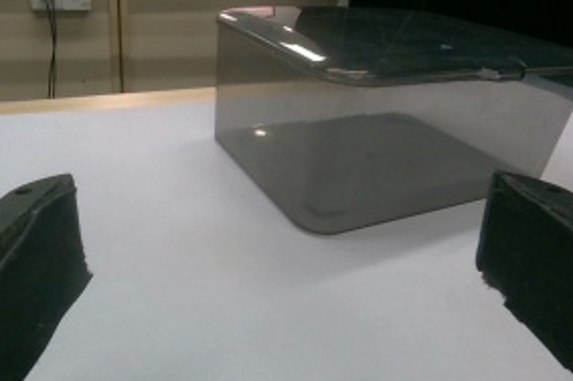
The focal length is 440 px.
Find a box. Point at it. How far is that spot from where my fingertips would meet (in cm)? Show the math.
Where the fingertips would meet: pixel (273, 193), depth ≈ 11.4 cm
Box: pixel (383, 112), depth ≈ 23.4 cm
Ahead = object depth − fingertip depth = 23.4 − 11.4 = 12.0 cm
Right of the fingertips ≈ 6.9 cm
Down from the fingertips ≈ -3.5 cm
Distance = √(ahead² + right² + down²) = √(12.0² + 6.9² + (-3.5)²) = 14.3 cm
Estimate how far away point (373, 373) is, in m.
0.182
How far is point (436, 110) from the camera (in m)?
0.250
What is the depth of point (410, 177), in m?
0.270
